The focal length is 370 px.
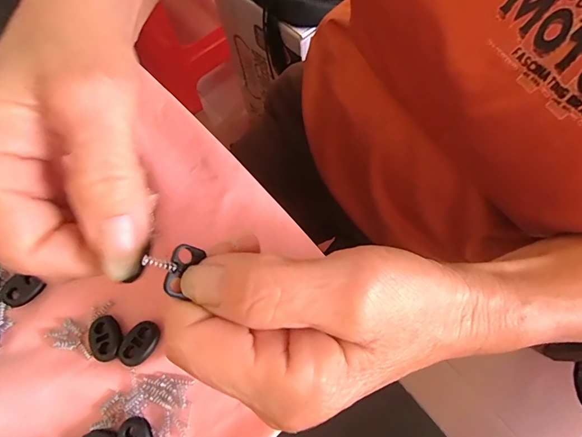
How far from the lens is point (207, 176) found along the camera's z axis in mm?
211

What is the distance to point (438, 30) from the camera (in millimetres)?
197

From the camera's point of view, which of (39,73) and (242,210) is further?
(242,210)

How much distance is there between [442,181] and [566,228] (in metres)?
0.080

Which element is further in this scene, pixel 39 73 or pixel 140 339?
pixel 140 339

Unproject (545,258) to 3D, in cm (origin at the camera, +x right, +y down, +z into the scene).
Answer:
(12.3, 1.9, 18.1)

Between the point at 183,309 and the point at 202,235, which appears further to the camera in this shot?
the point at 202,235

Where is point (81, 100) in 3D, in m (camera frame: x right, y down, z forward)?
(-0.067, -0.037, 0.118)

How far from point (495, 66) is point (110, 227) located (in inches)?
7.49

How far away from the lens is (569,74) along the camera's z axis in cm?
16.3

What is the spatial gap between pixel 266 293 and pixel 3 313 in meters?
0.165

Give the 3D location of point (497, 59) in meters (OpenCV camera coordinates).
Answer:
(0.102, -0.078, 0.184)

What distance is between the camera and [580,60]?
0.158m

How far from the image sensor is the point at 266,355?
112 mm

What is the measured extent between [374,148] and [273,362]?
0.700ft

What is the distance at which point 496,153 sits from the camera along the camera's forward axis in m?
0.209

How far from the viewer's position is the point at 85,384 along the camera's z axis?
0.179 m

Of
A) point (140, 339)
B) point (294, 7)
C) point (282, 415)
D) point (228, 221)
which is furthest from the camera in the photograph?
point (294, 7)

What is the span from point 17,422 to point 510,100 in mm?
284

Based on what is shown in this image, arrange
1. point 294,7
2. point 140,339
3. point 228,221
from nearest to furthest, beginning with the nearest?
point 140,339, point 228,221, point 294,7

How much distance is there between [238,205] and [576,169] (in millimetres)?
170

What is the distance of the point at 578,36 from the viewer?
0.157m

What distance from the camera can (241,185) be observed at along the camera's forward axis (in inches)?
8.27
